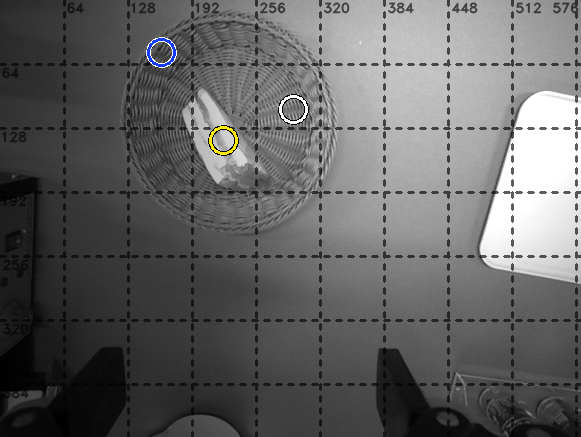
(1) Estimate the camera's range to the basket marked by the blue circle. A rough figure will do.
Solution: 56 centimeters.
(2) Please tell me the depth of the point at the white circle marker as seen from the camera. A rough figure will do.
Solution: 61 centimeters.
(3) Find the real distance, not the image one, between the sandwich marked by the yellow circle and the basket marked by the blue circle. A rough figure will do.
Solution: 15 centimeters.
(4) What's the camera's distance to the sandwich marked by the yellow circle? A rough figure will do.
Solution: 53 centimeters.
